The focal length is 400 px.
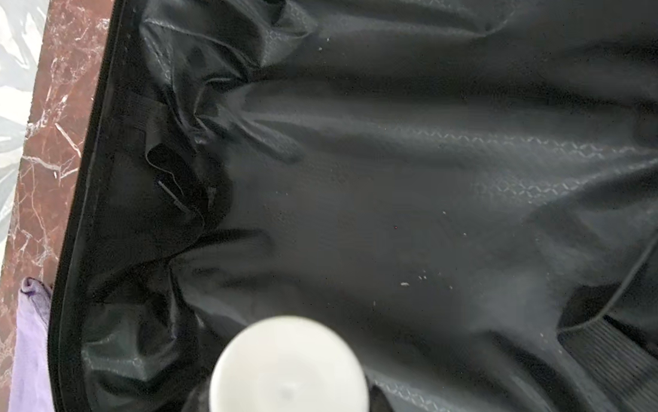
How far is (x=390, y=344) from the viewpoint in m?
0.245

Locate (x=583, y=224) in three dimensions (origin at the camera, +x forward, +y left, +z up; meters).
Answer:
(0.205, -0.116, -0.007)

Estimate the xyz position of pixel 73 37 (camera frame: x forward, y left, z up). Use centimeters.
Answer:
(46.9, 32.8, 20.2)

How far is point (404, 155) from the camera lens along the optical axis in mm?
247

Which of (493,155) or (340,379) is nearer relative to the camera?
(340,379)

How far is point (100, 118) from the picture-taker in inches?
10.09

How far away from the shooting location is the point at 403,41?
10.28 inches

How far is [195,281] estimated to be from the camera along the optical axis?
0.305 meters

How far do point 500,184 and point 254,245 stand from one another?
0.171 meters

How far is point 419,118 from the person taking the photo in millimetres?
237

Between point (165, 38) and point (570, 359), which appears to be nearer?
point (570, 359)

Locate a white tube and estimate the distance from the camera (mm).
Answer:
[284,392], 84 mm

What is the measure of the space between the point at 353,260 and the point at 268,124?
0.347ft

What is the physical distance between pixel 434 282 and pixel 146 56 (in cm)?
24.0

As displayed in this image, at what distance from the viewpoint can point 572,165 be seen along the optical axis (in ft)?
0.665

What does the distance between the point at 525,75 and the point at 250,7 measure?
0.186 metres

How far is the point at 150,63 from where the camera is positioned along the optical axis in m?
0.277

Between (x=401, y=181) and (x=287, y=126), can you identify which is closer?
(x=401, y=181)
